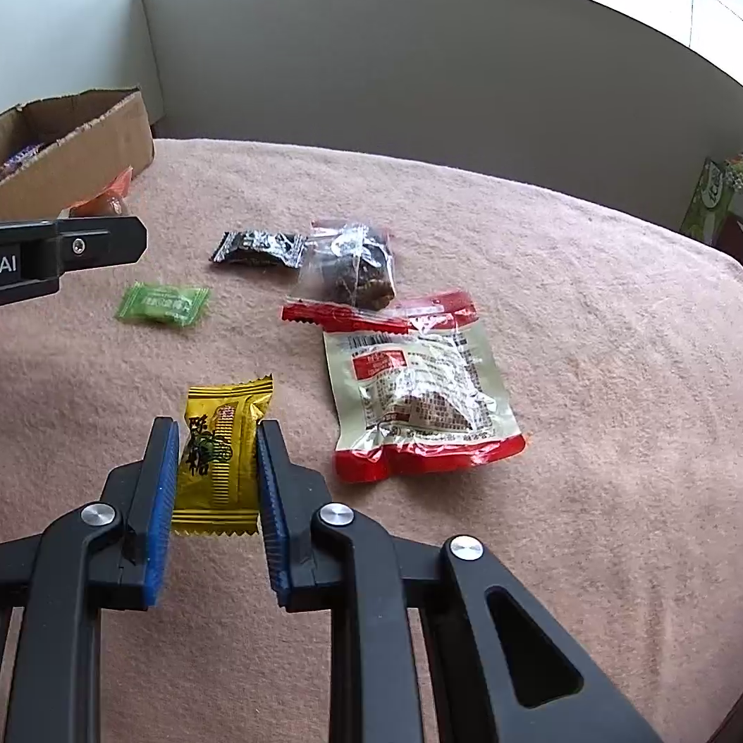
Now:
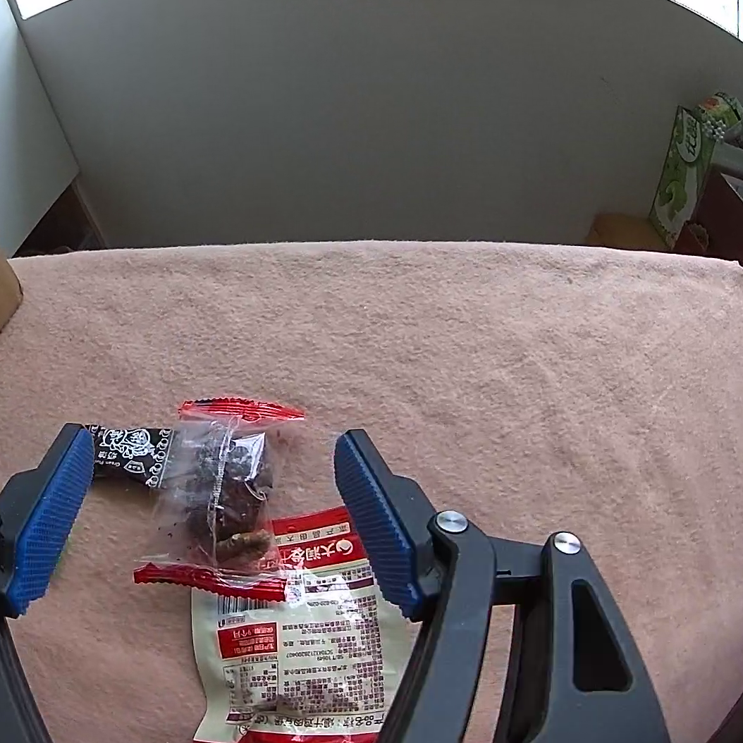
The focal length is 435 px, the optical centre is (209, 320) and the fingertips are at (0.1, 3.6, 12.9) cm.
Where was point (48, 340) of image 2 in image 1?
[183, 185]
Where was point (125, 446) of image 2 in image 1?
[266, 239]
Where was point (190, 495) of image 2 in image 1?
[327, 265]
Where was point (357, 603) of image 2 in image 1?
[459, 354]
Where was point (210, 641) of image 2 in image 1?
[345, 368]
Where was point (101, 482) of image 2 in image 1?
[240, 268]
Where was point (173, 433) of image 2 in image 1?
[304, 238]
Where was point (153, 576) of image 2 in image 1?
[298, 313]
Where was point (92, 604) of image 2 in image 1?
[227, 350]
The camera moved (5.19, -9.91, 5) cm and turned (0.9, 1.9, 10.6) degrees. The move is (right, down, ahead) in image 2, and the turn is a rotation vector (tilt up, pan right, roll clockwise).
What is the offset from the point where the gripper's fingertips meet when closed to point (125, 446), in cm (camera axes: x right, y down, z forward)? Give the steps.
In image 1: (266, 239)
Lens distortion: small
With the camera's turn undone = (266, 239) rotated by (-0.9, -1.9, -10.6) degrees = (236, 239)
Parallax in y = 239 - 446 = -207 px
Pixels from centre = 239 - 320 = -81 px
Depth = (focal length · move down - pixels from centre · move ahead) / parallax = (435 · (-9.91) - (-81) · 5) / (-207) = (-4310.85 - (-405)) / (-207) = -3905.85 / (-207) = 18.9 cm
Right of the camera ≈ -3.8 cm
Down from the camera ≈ 5.7 cm
From the fingertips = (right, down, depth) - fingertips = (-3.8, 5.7, 18.9) - (0.1, 3.6, 12.9) = (-3.9, 2.1, 6.0) cm
If I closed now, would that point be between the fingertips? no
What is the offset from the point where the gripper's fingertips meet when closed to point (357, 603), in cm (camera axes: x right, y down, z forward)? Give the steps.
In image 1: (459, 354)
Lens distortion: too large to triangulate
Depth by eye ≈ 11.8 cm
Right of the camera ≈ 5.0 cm
Down from the camera ≈ 9.6 cm
From the fingertips = (right, down, depth) - fingertips = (5.0, 9.6, 11.8) - (0.1, 3.6, 12.9) = (4.9, 6.0, -1.1) cm
If I closed now, would that point be between the fingertips? no
